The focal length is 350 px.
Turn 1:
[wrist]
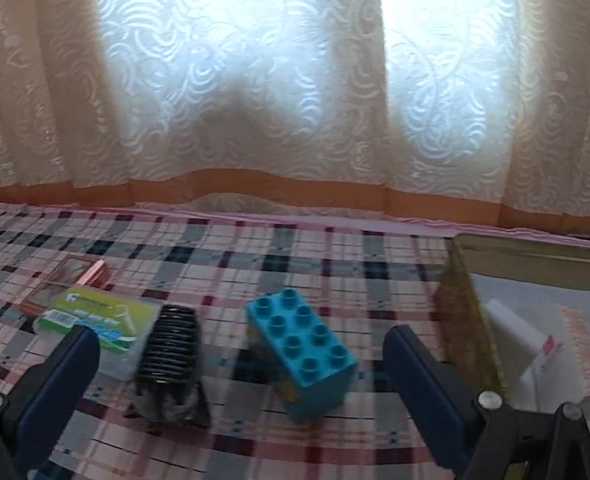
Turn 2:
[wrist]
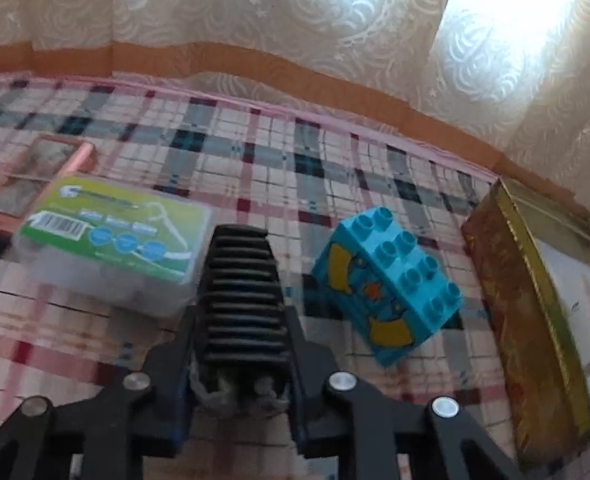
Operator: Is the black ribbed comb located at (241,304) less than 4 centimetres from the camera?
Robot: Nope.
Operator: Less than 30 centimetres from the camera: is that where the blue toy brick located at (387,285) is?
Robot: Yep.
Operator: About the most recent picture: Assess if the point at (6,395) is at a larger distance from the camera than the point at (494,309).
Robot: Nope.
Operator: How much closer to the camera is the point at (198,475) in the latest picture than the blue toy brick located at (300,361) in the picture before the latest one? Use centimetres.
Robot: 5.7
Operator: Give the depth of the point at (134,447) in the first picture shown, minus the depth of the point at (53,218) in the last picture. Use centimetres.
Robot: 2.8
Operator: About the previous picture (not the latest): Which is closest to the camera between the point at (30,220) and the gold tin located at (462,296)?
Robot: gold tin located at (462,296)
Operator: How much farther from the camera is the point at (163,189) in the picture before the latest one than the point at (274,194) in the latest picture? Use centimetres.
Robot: 14.3
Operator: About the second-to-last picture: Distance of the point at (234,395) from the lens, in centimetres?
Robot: 17.7
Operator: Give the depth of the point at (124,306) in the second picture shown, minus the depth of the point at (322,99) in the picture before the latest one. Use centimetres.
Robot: -16.8
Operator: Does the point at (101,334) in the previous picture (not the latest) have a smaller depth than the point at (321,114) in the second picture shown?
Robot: Yep.
